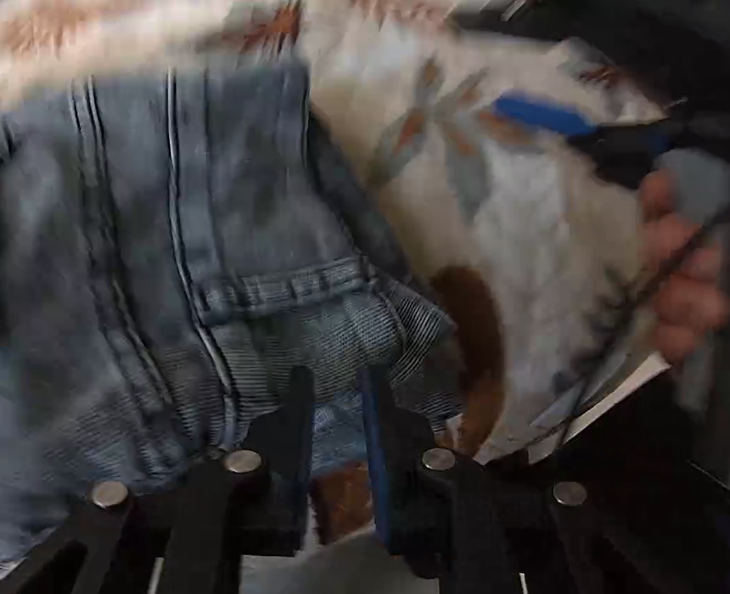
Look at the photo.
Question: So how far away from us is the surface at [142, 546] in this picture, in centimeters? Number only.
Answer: 6.1

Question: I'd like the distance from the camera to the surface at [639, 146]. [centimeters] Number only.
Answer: 16.2

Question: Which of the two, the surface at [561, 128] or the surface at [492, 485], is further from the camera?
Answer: surface at [561, 128]

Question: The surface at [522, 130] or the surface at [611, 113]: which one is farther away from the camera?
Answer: surface at [611, 113]

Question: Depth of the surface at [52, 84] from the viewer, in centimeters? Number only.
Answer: 24.1

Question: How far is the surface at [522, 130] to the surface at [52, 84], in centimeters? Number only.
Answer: 36.9

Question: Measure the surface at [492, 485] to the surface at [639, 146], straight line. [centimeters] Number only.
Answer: 17.0

